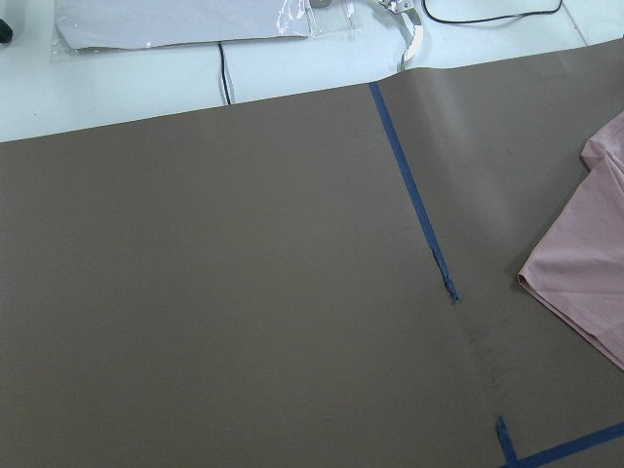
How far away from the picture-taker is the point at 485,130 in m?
0.499

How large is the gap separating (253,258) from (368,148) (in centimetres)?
16.8

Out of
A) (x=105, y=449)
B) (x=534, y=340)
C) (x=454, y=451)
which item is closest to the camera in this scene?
(x=105, y=449)

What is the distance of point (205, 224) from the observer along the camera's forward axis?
1.407 feet

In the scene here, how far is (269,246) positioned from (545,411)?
0.289m

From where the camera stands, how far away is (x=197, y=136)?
46.0 centimetres

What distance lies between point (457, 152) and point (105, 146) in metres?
0.361

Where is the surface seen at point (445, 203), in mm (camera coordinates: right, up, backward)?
(135, 34, -463)

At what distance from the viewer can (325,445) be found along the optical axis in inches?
14.74

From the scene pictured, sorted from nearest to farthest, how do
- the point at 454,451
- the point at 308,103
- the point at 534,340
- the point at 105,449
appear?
the point at 105,449 → the point at 454,451 → the point at 534,340 → the point at 308,103

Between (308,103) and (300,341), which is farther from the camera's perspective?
(308,103)

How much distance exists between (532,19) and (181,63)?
21.30 inches

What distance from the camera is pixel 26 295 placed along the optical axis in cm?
39.0

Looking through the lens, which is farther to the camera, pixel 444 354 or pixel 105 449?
pixel 444 354

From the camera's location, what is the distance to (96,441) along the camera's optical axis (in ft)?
1.175

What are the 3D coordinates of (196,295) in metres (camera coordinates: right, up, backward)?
(-0.104, -0.053, -0.406)

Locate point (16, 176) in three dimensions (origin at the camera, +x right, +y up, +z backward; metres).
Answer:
(-0.279, 0.056, -0.426)

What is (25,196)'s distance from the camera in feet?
1.380

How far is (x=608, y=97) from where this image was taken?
21.00 inches

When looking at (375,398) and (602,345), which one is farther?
(602,345)

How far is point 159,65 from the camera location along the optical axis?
1.988ft

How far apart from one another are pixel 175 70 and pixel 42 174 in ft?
0.824

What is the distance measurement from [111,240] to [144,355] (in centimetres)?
11.0
